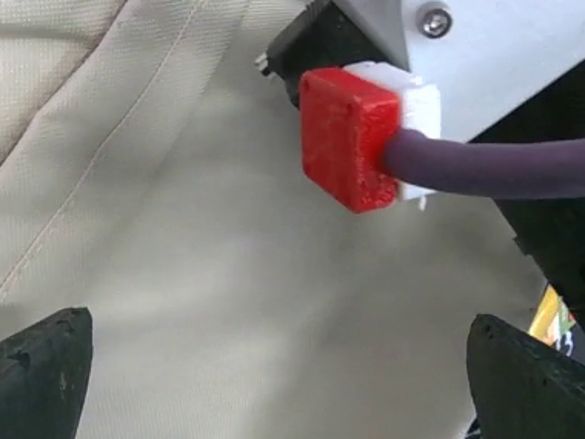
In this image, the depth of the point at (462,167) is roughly 0.095 meters.
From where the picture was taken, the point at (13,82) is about 0.145 meters away.
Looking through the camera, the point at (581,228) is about 0.165 meters away.
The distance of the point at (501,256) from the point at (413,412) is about 0.066 meters.
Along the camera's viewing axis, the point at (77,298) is 0.175 meters out.
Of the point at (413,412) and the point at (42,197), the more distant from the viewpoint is the point at (413,412).
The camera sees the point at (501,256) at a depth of 0.241 meters.
